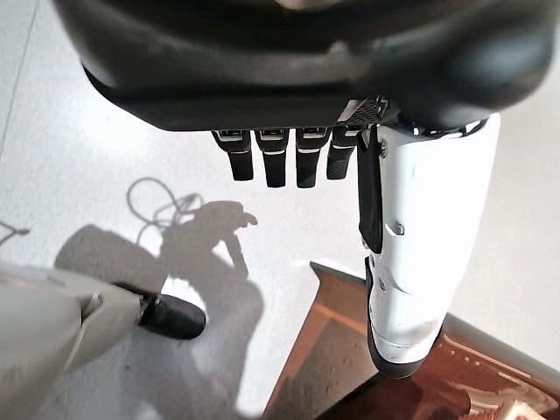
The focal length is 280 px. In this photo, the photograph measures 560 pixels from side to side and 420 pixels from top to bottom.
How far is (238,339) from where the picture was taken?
531 mm

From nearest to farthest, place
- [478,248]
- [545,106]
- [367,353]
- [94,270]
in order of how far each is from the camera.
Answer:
1. [94,270]
2. [367,353]
3. [478,248]
4. [545,106]

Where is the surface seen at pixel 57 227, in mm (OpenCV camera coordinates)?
(-384, 34, 470)

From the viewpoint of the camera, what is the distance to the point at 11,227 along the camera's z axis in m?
0.449

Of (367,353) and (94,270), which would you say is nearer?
(94,270)

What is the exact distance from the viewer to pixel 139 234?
0.510 metres

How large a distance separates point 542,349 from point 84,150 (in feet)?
4.136

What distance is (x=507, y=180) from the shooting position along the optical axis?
3.054 feet

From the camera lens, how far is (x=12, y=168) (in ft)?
1.530

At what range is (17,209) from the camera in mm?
457

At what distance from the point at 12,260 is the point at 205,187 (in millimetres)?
319

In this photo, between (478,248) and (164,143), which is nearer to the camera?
(164,143)

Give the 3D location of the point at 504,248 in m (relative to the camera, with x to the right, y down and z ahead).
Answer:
(0.655, 0.127, 0.855)

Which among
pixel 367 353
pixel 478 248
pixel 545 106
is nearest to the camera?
pixel 367 353

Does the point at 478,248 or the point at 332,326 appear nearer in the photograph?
the point at 332,326

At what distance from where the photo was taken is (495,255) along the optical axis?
835 millimetres

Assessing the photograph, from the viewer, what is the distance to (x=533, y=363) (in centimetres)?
32.4

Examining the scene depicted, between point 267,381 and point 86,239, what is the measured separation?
411mm

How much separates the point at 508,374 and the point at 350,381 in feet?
1.138

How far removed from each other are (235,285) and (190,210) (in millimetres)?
172

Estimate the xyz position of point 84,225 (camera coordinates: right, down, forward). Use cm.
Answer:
(-34.9, 3.2, 48.4)

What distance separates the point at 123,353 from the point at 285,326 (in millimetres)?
284

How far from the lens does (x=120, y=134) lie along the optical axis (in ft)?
1.758
